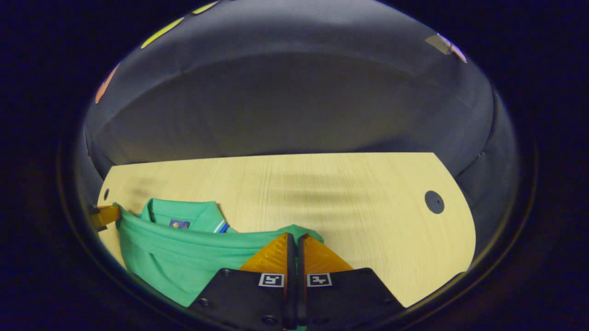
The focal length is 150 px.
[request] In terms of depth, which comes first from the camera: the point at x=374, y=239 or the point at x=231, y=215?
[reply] The point at x=374, y=239
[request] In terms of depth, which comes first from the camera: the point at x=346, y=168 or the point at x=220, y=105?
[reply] The point at x=220, y=105
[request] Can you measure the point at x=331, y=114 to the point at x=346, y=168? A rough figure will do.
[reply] 103 mm
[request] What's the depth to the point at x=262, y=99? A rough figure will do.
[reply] 171 mm
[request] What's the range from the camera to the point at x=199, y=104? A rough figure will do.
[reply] 161 mm
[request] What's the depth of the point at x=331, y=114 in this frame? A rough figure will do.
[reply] 195 mm
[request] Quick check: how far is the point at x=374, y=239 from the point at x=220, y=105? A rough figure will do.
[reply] 283 mm
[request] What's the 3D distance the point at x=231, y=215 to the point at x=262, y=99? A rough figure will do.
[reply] 178 mm
